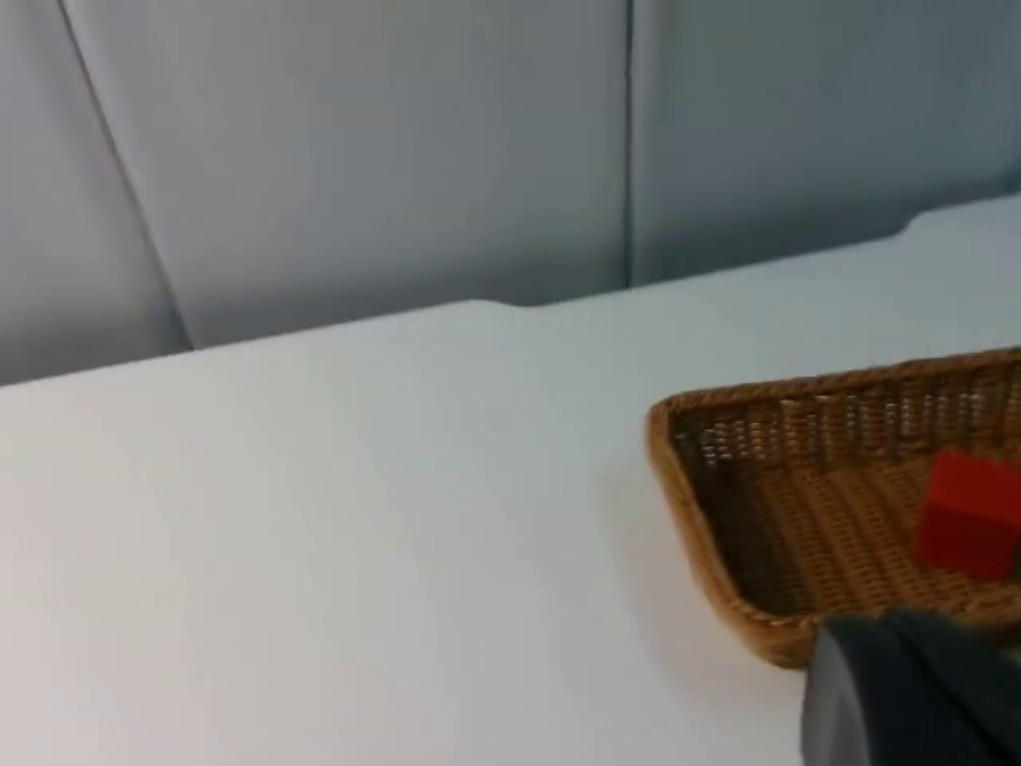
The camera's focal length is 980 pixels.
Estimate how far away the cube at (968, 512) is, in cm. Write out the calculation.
Real size ≈ 7.0 cm
Opposite edges: (968, 454), (968, 575)
Size in the image = 575 - 454 = 121 px
Distance from the camera = focal length × real size / size in the image = 980 × 7.0 / 121 = 56.7 cm
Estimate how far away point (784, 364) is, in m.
0.743
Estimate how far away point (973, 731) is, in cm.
9.0
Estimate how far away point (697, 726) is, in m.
0.509
